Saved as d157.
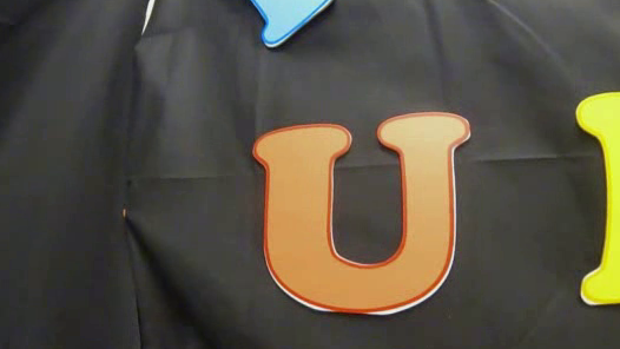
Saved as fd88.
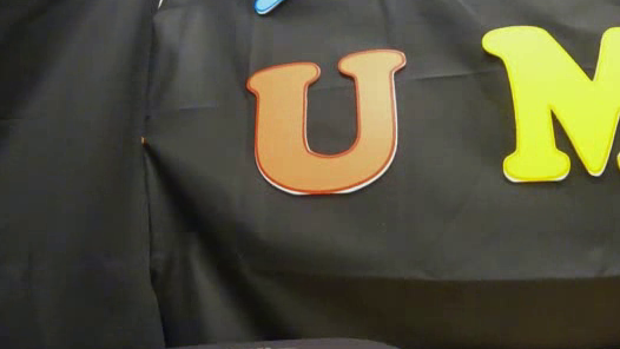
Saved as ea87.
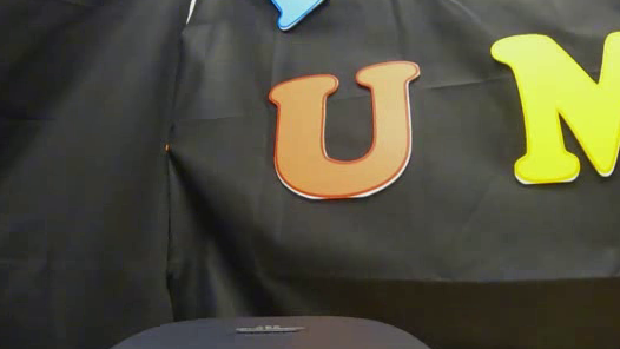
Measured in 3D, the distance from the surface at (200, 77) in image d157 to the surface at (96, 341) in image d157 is 58 centimeters.
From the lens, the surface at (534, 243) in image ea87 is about 48 centimeters away.
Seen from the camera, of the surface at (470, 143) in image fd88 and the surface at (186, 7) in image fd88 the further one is the surface at (186, 7) in image fd88.
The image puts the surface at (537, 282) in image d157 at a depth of 37 centimeters.
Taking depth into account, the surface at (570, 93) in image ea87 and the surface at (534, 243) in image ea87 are 28 centimeters apart.
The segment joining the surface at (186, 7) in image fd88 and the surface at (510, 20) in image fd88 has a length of 75 centimeters.
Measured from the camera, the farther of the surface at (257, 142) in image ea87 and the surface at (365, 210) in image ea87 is the surface at (257, 142) in image ea87.
